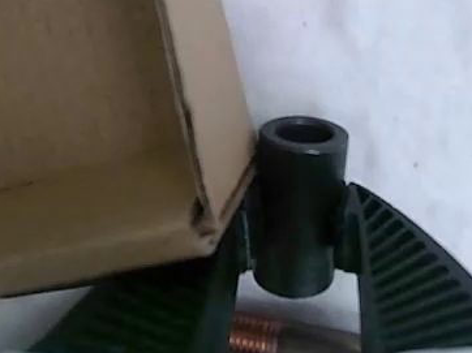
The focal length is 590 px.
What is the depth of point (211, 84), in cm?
10.0
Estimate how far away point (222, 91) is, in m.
0.106
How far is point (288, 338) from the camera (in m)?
0.129
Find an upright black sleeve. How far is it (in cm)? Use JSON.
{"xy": [299, 194], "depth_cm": 11.3}
